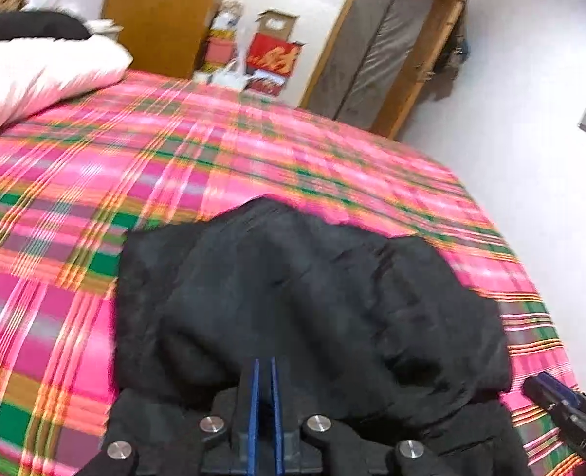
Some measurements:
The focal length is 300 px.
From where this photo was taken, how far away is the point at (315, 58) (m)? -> About 2.293 m.
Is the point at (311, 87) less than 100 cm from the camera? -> no
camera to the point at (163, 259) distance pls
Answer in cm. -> I'd say 22.7 cm.
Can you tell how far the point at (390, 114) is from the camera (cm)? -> About 228.9 cm from the camera.
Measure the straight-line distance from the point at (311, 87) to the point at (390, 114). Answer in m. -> Just about 0.731 m.
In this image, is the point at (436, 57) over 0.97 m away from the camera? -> yes
